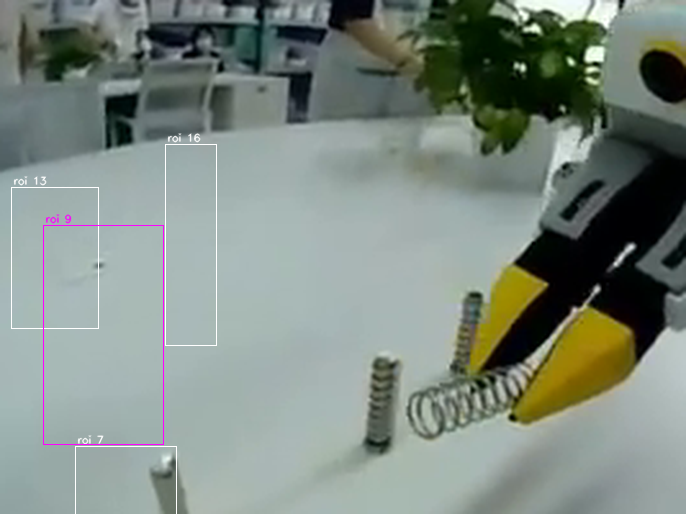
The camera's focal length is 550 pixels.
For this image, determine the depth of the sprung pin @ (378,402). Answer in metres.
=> 0.270 m
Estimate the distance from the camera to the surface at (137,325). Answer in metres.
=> 0.395 m
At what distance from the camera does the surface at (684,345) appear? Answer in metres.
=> 0.385 m
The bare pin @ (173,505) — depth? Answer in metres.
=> 0.191 m
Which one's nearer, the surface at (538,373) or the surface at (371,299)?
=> the surface at (538,373)
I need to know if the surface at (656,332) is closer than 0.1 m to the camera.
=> no
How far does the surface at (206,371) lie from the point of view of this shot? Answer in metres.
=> 0.343 m
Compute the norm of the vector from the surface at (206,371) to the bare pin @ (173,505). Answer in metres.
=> 0.154 m
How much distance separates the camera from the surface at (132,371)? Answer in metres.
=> 0.338 m
